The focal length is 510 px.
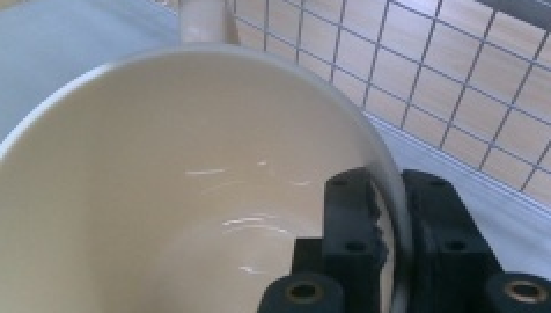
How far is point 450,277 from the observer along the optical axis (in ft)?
0.235

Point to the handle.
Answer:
(207, 17)

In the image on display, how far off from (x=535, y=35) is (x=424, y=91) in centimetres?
15.7

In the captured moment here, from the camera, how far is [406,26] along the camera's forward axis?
1.296 ft

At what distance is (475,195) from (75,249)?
0.641ft

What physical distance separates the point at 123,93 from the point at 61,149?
1.9 cm

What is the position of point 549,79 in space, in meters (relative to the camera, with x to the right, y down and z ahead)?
(0.207, -0.058, 0.359)

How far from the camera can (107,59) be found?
1.058 ft

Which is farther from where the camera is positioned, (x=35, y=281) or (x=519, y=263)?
(x=519, y=263)

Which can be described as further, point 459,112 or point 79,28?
point 79,28

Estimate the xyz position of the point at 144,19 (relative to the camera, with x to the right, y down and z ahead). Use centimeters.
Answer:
(-8.6, -9.1, 35.7)

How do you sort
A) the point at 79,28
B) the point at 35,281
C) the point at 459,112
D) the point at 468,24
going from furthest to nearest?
the point at 468,24, the point at 79,28, the point at 459,112, the point at 35,281

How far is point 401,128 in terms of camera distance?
0.288m

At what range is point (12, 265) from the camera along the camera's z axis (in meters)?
0.109

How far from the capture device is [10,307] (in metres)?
0.105

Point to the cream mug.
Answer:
(163,253)

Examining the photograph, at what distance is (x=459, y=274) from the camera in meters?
0.071

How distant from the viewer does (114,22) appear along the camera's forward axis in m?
0.353

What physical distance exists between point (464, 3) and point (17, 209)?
0.422 m
